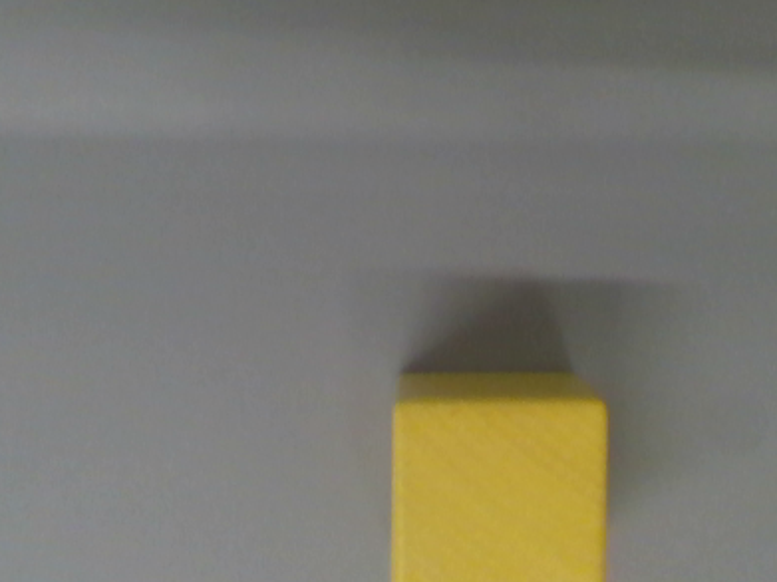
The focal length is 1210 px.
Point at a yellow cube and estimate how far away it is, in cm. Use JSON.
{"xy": [499, 501], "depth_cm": 24.7}
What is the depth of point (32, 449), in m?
0.290
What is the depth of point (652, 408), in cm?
29.2
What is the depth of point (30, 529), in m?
0.291
